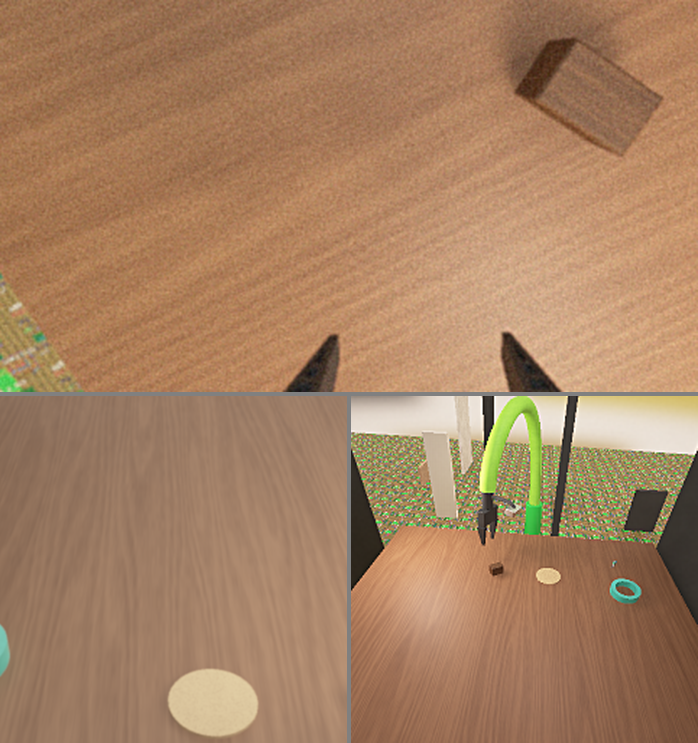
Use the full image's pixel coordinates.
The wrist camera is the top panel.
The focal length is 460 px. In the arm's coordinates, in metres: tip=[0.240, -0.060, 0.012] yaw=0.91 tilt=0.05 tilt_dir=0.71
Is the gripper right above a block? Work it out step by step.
Block: pixel (588, 94)
Where the gripper would land: (412, 265)
Offset right in the picture ~ 0.071 m
Offset up in the picture ~ 0.088 m
Picture right, in the arm's axes = (cos(yaw), sin(yaw)) = (cos(0.91), sin(0.91)) = (0.614, 0.790)
Picture up, in the arm's axes = (-sin(yaw), cos(yaw)) = (-0.790, 0.614)
Move = offset right * picture right + offset up * picture up = 0.071 * (0.614, 0.790) + 0.088 * (-0.790, 0.614) = (-0.026, 0.110) m
New position = tip + move = (0.240, -0.060) + (-0.026, 0.110) = (0.214, 0.050) m
Distance to move = sqrt((-0.026)**2 + 0.110**2) = 0.113 m
Lined up (within 0.02 m)? 0.113 >= 0.02, so no
